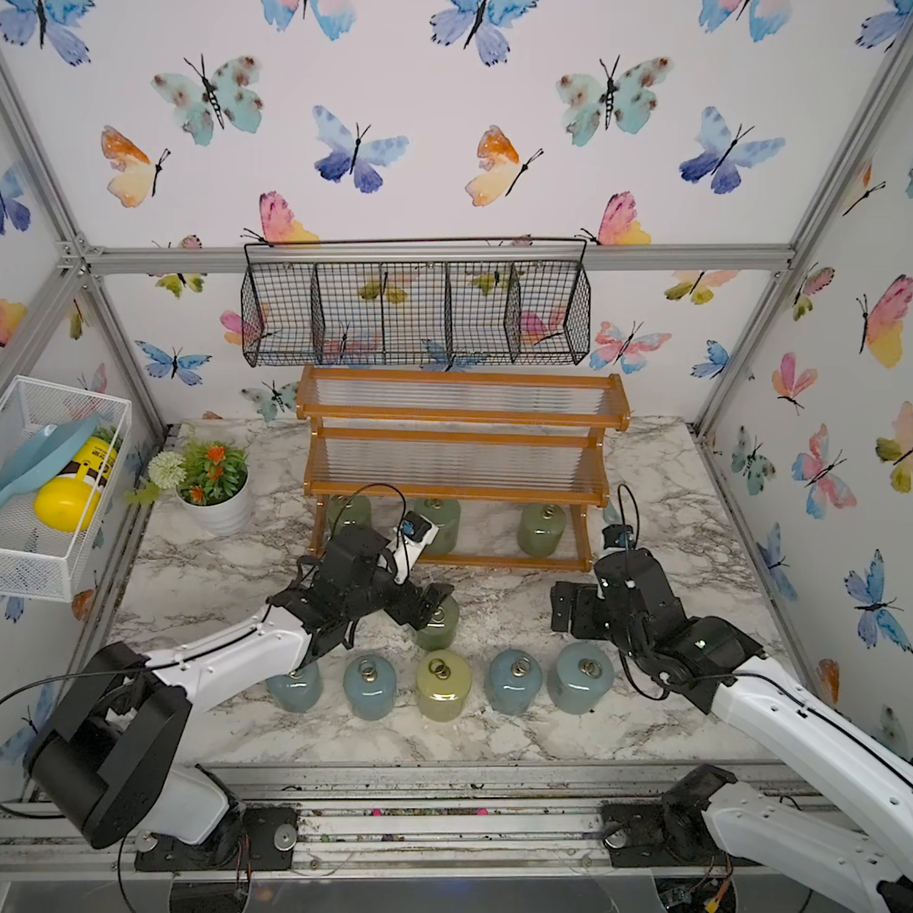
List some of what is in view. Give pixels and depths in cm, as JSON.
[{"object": "yellow canister", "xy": [443, 679], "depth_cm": 80.5}, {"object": "aluminium front rail", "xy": [488, 819], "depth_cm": 77.5}, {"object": "wooden three-tier shelf", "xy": [508, 469], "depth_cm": 116.5}]
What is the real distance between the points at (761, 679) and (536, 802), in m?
0.41
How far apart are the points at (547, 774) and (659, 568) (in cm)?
40.2
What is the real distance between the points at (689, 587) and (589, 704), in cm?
30.1
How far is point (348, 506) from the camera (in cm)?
97.8
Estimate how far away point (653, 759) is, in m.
0.82
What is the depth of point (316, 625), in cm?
62.3
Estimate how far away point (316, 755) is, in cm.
82.5
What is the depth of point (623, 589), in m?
0.61
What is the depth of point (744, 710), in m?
0.52
